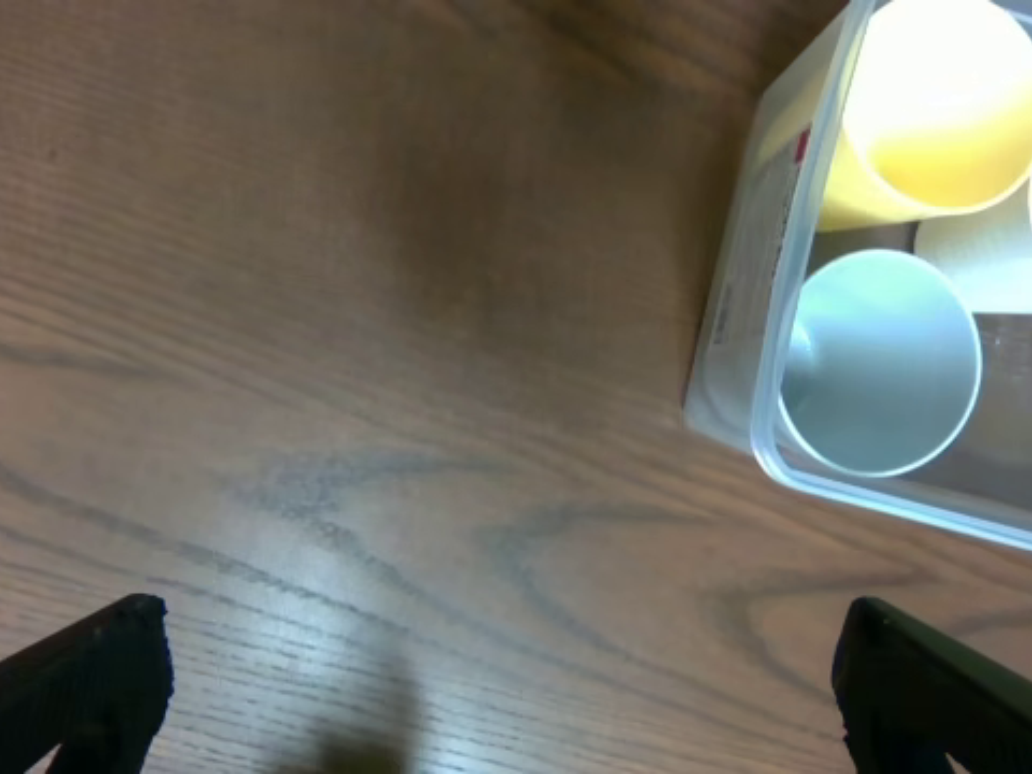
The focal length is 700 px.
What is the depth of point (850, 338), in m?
0.290
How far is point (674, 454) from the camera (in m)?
0.318
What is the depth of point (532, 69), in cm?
30.7
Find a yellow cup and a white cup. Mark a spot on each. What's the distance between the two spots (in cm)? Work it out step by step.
Yellow cup: at (949, 97), depth ≈ 25.4 cm
White cup: at (882, 373), depth ≈ 27.4 cm
Difference in the image plane ≈ 10.2 cm
Depth difference = 27.4 - 25.4 = 2.0 cm
Straight-line distance = sqrt(difference in the image plane^2 + depth difference^2) = sqrt(10.2^2 + 2.0^2) = 10.4 cm
